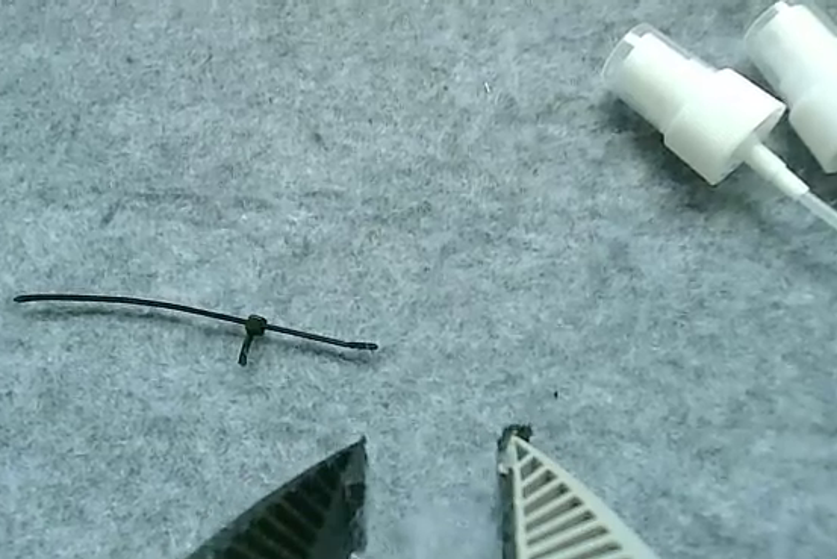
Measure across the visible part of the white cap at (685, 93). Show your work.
Actual span ≈ 4.3 cm
Edge pixels: (622, 40), (751, 147)
Span in pixels = sqrt((751 - 622)^2 + (147 - 40)^2) = 168 px
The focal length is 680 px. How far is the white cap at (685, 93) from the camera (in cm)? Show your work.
Distance = focal length * actual span / span in pixels = 680 * 4.3 / 168 = 17.4 cm
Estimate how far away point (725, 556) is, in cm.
15.8
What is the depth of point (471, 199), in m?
0.188
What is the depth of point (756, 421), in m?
0.163
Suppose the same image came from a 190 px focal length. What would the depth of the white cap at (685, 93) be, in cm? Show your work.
Distance = focal length * actual span / span in pixels = 190 * 4.3 / 168 = 4.9 cm
